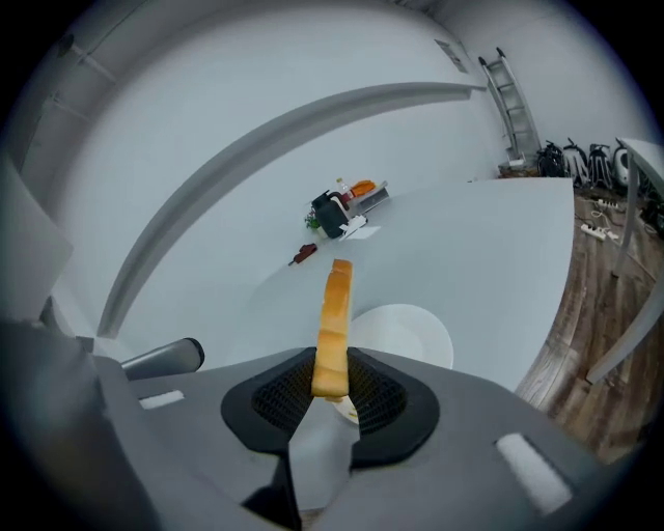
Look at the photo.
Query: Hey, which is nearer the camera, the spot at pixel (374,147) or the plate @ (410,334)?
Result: The plate @ (410,334)
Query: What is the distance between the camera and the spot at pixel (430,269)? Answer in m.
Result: 0.236 metres
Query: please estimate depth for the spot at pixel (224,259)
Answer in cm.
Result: 85.3 centimetres
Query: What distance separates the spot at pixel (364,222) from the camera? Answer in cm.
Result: 64.9 centimetres
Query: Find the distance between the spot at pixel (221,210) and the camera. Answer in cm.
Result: 78.2 centimetres
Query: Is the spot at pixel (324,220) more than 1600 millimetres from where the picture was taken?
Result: Nope
